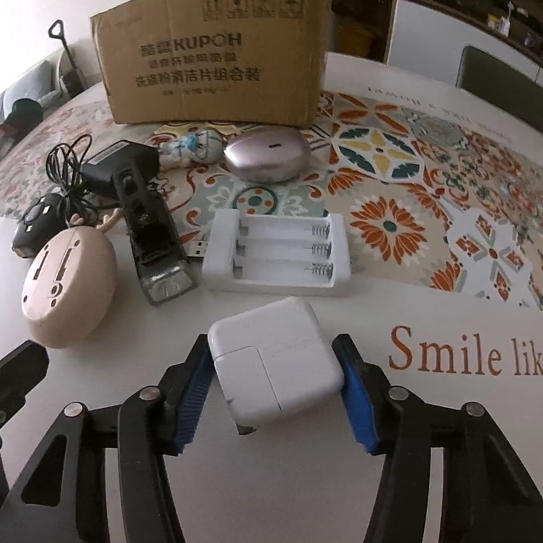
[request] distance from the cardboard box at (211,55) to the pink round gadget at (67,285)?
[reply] 0.215 metres
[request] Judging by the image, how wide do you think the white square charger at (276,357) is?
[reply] 0.043 metres
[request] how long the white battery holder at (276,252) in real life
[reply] 0.074 metres
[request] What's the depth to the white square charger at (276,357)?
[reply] 0.095 metres
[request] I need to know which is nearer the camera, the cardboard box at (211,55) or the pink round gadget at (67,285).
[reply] The pink round gadget
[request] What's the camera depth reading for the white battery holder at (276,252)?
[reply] 0.147 metres
